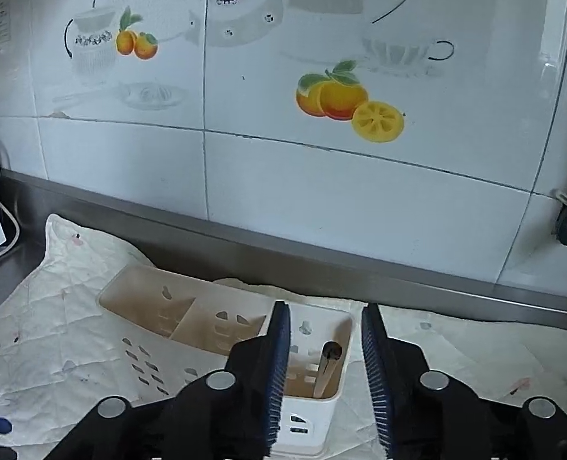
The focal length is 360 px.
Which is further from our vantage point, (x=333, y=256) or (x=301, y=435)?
(x=333, y=256)

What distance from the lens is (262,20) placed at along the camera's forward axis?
11.46 inches

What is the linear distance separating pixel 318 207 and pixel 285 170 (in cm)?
5.0

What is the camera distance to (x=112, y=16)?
13.21 inches

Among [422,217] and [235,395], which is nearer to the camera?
[235,395]

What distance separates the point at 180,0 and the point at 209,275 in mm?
313

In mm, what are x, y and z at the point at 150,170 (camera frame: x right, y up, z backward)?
(-164, 72, -422)

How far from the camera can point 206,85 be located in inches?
13.47

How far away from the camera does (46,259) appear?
0.512 meters

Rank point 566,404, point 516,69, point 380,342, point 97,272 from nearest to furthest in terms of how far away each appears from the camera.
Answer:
point 380,342 → point 516,69 → point 566,404 → point 97,272

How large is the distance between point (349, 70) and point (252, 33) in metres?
0.098

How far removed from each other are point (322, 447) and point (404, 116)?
1.007 feet

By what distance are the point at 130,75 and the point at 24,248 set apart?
41.9cm

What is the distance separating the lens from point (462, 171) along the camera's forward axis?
296 millimetres

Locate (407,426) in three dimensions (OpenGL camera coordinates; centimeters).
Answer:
(2.6, -4.3, -6.8)

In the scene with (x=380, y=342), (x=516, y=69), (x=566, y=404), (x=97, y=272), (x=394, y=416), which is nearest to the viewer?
(x=394, y=416)

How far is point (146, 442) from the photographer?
67 mm

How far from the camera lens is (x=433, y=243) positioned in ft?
1.117

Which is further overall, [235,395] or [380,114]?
[380,114]

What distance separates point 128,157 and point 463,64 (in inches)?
15.32

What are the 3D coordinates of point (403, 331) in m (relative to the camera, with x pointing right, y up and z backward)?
(0.124, -0.108, -0.355)

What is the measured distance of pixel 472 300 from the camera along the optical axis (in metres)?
0.331

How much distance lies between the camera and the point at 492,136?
270 millimetres
